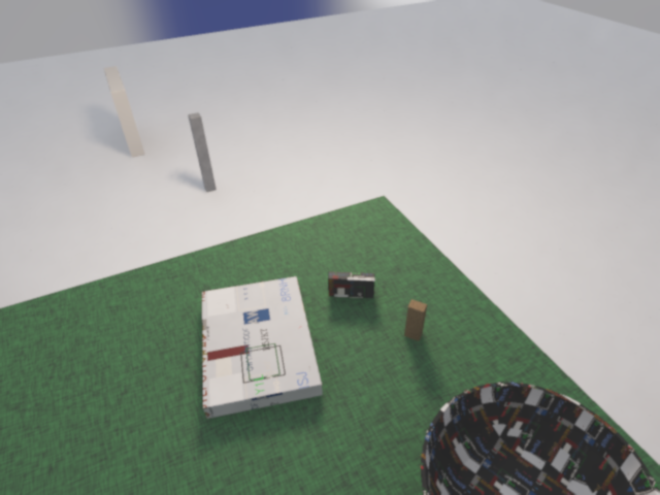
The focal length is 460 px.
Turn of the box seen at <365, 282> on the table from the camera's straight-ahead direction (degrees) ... 85
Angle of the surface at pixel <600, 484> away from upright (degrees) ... 36
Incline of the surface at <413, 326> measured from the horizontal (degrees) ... 90
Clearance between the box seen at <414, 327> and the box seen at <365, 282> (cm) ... 7.4
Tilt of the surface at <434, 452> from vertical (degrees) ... 25
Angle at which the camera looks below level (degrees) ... 40
